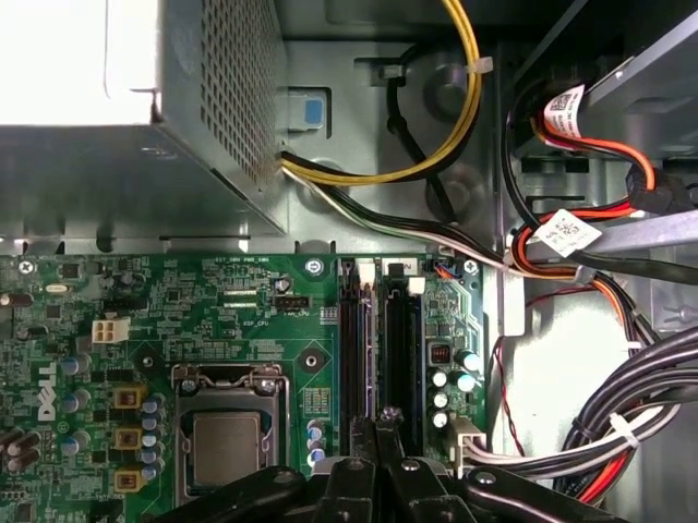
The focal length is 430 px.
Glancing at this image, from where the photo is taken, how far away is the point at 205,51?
82mm

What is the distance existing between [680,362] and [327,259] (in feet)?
0.454

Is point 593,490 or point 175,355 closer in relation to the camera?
point 593,490

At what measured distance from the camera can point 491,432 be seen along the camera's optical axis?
20.9cm

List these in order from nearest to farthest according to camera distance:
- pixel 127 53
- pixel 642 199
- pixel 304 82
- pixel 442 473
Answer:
pixel 127 53 → pixel 442 473 → pixel 642 199 → pixel 304 82

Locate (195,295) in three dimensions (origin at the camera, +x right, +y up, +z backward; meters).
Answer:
(-0.070, -0.013, -0.200)

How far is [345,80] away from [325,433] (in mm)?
172

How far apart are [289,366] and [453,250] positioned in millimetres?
93

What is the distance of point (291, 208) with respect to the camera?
21.3 centimetres

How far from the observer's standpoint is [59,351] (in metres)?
0.198

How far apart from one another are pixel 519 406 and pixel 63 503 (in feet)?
0.719

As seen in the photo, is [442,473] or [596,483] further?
[596,483]

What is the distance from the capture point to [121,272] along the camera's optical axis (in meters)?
0.200

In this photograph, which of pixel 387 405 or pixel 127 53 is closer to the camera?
pixel 127 53

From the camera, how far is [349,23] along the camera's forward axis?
0.203m

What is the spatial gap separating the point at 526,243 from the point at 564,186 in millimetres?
54

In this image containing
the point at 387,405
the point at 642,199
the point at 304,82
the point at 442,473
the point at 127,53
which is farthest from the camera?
the point at 304,82

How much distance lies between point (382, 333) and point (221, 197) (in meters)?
0.108

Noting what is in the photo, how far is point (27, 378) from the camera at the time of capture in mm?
197

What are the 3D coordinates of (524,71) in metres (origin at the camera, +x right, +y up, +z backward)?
(0.082, 0.091, -0.198)

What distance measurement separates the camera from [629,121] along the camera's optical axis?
16.1cm

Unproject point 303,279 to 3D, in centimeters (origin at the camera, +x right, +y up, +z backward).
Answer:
(-2.0, -0.6, -20.1)

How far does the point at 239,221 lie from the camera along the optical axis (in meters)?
0.158
